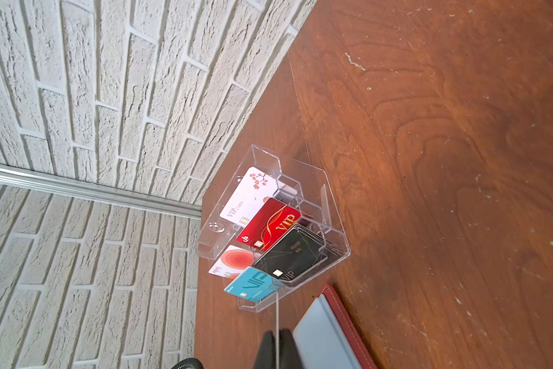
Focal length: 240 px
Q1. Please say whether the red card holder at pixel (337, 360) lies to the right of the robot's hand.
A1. yes

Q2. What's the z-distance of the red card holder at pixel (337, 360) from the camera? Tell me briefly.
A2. Approximately 21.3 cm.

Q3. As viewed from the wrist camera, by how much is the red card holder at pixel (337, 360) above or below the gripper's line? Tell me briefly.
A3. Move 12.3 cm down.

